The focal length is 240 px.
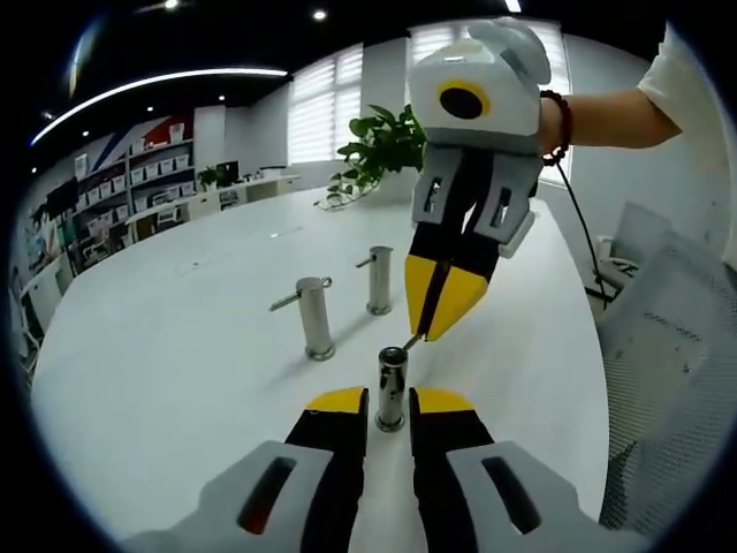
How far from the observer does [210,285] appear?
0.28m

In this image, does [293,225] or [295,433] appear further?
[293,225]

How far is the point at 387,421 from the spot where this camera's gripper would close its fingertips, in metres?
0.03

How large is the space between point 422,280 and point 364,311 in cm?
11.8

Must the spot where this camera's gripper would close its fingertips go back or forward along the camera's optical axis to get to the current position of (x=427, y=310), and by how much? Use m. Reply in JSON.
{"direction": "forward", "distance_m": 0.025}

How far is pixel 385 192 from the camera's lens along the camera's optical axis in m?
0.78

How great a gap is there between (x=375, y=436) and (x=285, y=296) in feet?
0.64

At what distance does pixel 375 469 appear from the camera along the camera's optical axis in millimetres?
106

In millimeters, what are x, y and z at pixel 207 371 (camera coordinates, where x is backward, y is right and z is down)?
(-154, -149, 76)

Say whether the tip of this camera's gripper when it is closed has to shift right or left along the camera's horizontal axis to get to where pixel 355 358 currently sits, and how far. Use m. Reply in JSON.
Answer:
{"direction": "left", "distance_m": 0.028}

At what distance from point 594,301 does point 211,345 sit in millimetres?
2429

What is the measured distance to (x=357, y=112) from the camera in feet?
8.54

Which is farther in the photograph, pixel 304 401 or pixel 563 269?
pixel 563 269

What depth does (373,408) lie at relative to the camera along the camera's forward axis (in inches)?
5.71

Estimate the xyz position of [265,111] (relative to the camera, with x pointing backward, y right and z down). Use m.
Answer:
(-3.544, -2.400, -3.397)

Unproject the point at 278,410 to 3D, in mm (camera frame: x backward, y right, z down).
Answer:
(-136, -73, 88)

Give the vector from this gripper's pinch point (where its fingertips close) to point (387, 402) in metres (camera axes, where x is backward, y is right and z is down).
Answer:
(-0.002, -0.002, 0.006)

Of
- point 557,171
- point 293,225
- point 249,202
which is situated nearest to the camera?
point 293,225

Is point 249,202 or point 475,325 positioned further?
point 249,202

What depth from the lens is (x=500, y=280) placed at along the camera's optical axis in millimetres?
312

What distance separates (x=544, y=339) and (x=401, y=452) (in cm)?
17.7

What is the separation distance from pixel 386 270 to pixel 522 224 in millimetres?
135

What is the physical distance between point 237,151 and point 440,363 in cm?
564.6

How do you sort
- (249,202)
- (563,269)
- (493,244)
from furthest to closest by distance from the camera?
(249,202), (563,269), (493,244)

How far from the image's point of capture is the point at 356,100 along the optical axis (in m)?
2.54

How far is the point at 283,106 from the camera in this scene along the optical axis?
3.25 metres

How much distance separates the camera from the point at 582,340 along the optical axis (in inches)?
7.61
